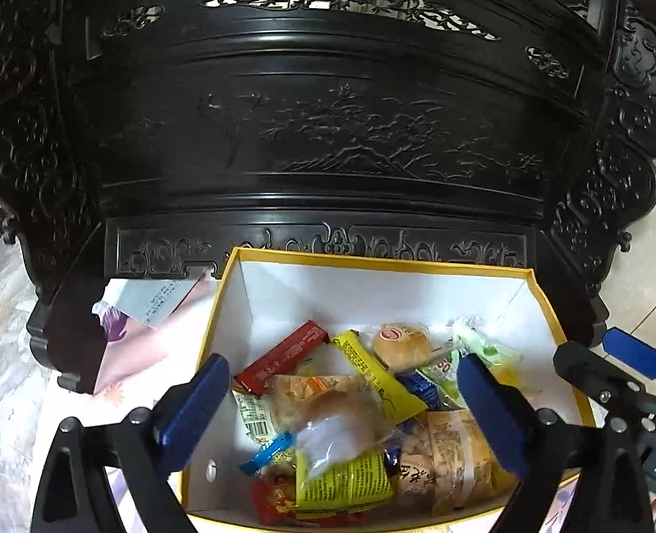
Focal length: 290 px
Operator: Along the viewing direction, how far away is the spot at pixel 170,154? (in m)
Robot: around 0.262 metres
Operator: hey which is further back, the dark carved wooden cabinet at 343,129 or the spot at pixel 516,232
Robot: the spot at pixel 516,232
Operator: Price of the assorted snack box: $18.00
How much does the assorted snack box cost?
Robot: The assorted snack box costs $18.00.
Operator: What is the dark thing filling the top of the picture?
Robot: Carved dark wooden furniture
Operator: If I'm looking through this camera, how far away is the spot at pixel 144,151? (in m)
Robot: around 0.253 metres
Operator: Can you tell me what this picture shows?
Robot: An open white box with yellow edges holds a jumble of packaged snacks in front of dark carved wooden furniture, with black and blue gripper fingers reaching in from both sides.
